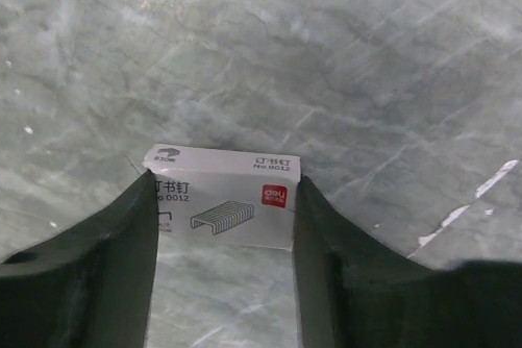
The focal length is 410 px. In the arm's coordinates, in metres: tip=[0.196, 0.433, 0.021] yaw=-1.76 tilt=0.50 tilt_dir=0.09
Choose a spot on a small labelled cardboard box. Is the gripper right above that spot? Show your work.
Small labelled cardboard box: pixel (228, 197)
Where the gripper would land: (227, 181)
Offset right in the image ≈ 0.003 m
Offset up in the image ≈ 0.000 m
Image right, in the arm's axes = (cos(yaw), sin(yaw)) = (cos(-1.76), sin(-1.76)) = (-0.188, -0.982)
Image up, in the arm's axes = (-sin(yaw), cos(yaw)) = (0.982, -0.188)
Move = offset right × image right + offset up × image up = 0.003 × (-0.188, -0.982) + 0.000 × (0.982, -0.188) = (-0.001, -0.003) m
Target = tip + move = (0.196, 0.433) + (-0.001, -0.003) = (0.195, 0.430) m
Length of the move = √((-0.001)² + (-0.003)²) = 0.003 m
Lined up (within 0.02 m)? 0.003 < 0.02, so yes
